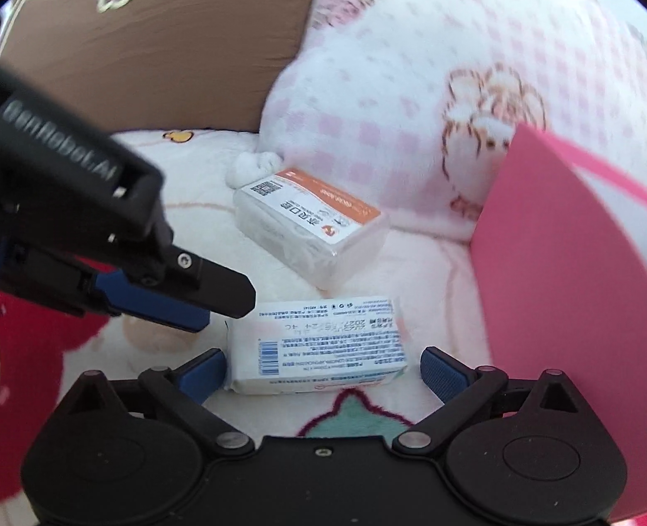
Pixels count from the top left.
How far does the camera sit from pixel [221, 379]? Give it in centimetres. Just the number.
12.3
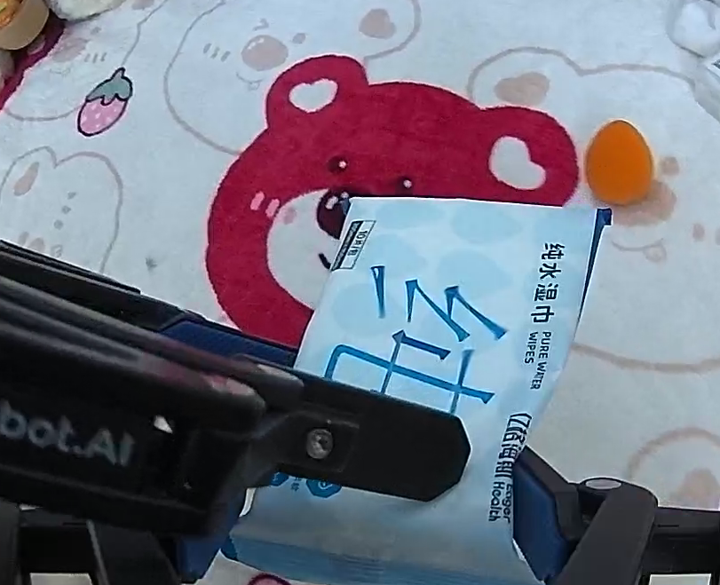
How far does the camera sit from pixel [675, 256]? Give it in centimetres. Just the number.
32.5
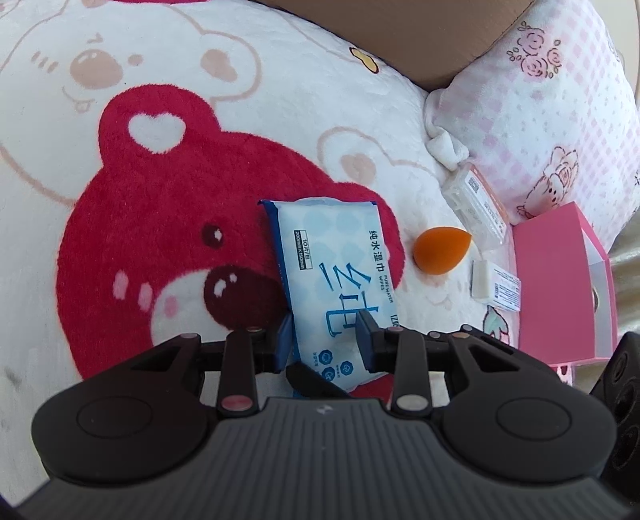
How far does the camera sit from pixel [258, 350]? Give it in centimetres. Just the number.
10.0
